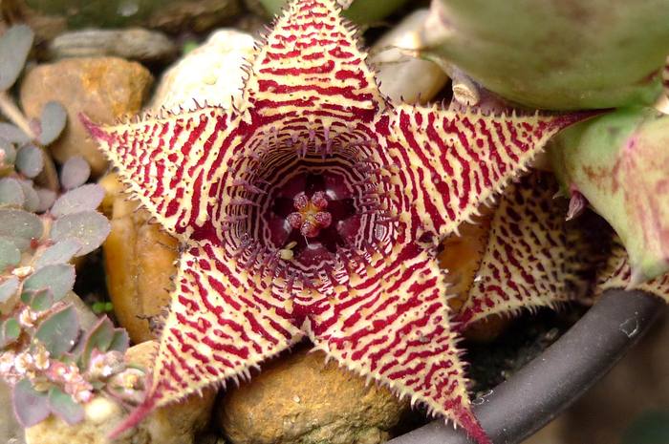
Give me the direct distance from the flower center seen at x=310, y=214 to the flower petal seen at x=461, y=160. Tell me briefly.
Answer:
It's about 2.3cm.
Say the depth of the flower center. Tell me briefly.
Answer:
11.7cm, roughly.
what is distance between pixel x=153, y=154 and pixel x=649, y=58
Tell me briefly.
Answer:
About 4.5cm.
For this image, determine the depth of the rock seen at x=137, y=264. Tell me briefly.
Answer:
11.5cm or so.
